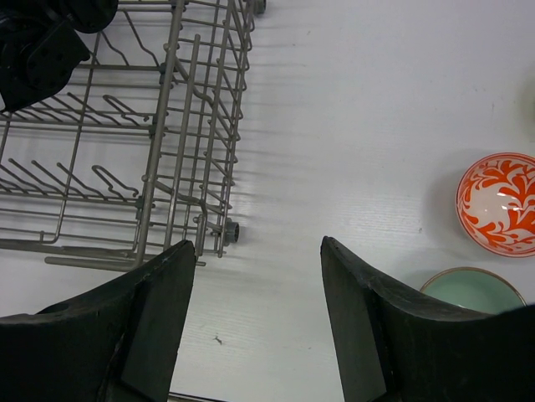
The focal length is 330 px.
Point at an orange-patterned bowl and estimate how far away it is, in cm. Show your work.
Location: (496, 188)
Edges: (495, 154), (495, 252)
Span in pixels = 252 - 154 = 98 px
Actual span ≈ 10.8 cm
Depth = focal length * actual span / span in pixels = 330 * 10.8 / 98 = 36.4 cm
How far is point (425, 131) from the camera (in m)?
0.426
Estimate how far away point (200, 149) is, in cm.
43.9
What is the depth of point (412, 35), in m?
0.446
